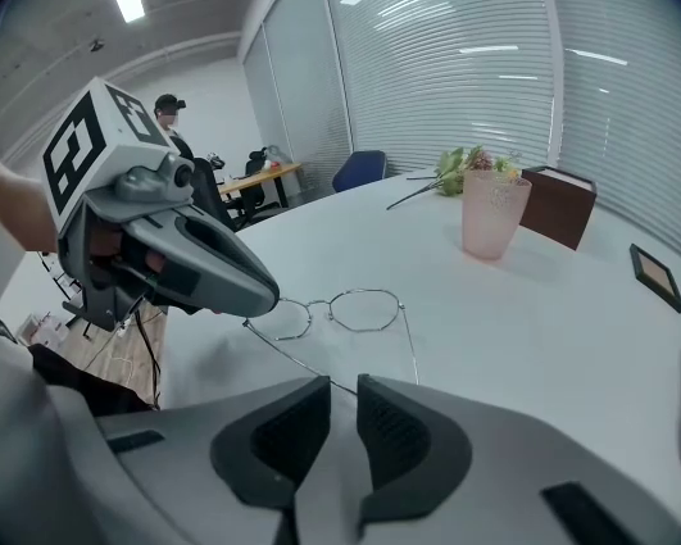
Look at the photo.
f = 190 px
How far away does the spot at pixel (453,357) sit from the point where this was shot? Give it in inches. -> About 5.1 in
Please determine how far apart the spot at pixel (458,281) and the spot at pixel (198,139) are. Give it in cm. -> About 363.7 cm
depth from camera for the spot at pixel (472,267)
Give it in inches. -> About 8.1 in
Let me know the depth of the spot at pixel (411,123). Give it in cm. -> About 77.2 cm
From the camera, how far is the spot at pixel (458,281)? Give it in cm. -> About 19.3 cm
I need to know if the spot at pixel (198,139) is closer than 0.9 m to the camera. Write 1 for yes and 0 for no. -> 0
